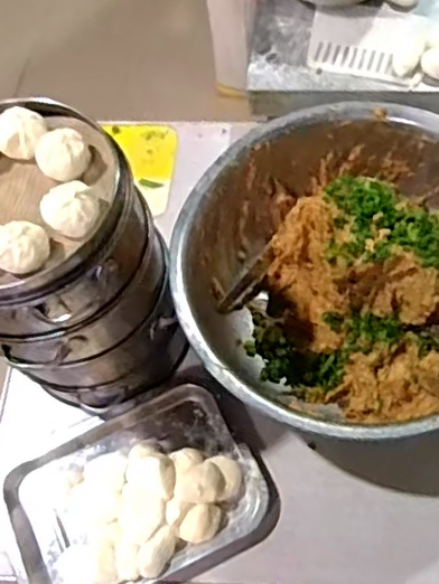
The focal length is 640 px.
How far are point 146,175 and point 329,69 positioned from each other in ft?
0.888

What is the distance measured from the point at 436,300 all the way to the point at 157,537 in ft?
1.174

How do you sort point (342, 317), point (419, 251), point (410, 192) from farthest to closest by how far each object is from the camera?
1. point (410, 192)
2. point (342, 317)
3. point (419, 251)

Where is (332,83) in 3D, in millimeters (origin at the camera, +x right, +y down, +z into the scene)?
(146, -262, 835)

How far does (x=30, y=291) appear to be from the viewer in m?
0.512

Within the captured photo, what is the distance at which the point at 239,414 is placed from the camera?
66.3 centimetres

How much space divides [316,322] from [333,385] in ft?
0.239

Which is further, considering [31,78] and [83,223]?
[31,78]

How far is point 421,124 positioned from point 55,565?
1.965 feet

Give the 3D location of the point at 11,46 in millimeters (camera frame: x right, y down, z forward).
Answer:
(-621, -738, 2167)

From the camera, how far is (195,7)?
2071 mm

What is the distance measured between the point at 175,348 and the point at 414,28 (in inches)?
19.89

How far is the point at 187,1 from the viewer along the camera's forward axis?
2.080 m

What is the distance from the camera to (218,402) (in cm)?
67.7

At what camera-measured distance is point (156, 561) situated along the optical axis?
0.601 m

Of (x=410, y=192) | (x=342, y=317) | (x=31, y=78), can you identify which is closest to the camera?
(x=342, y=317)

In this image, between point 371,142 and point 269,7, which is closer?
point 371,142

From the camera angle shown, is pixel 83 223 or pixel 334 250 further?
pixel 334 250

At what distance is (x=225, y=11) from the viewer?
1.557 meters

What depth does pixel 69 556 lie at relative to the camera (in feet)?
2.061

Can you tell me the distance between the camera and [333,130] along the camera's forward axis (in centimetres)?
73.5

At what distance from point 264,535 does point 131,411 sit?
0.656 ft

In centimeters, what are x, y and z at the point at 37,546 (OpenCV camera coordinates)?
(-18.5, 26.1, 65.1)
